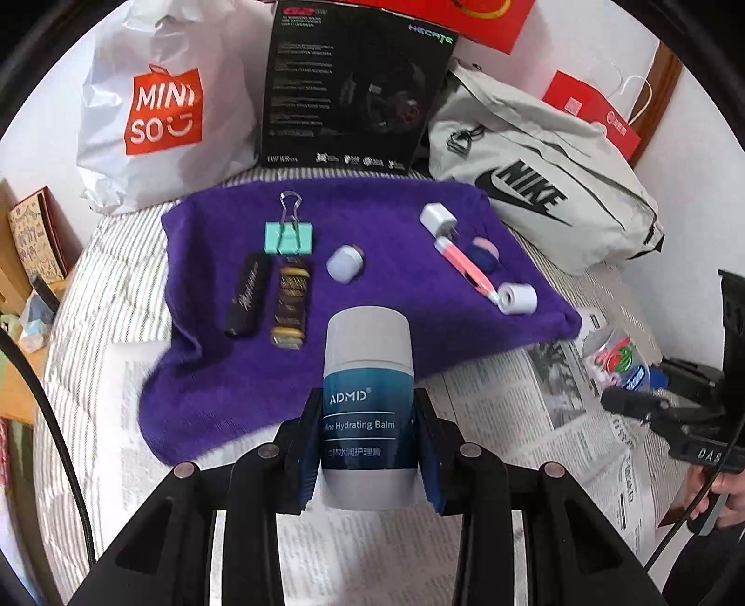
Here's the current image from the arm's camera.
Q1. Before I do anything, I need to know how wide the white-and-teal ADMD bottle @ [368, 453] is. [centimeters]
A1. 3.2

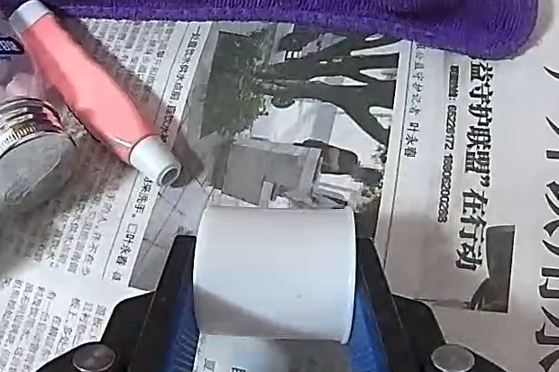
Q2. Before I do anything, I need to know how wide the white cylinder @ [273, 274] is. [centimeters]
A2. 3.0

